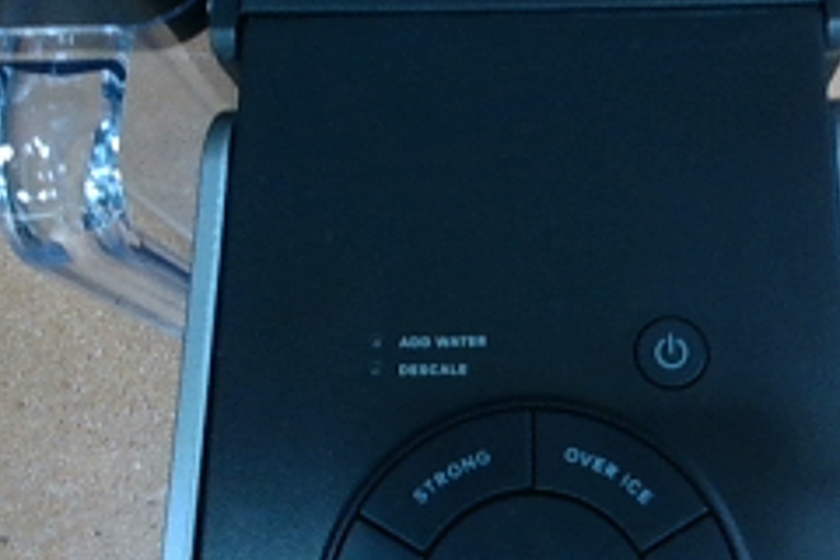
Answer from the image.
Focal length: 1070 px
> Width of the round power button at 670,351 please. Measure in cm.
Maybe 1.1 centimeters.
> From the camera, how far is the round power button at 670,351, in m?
That's 0.180 meters.
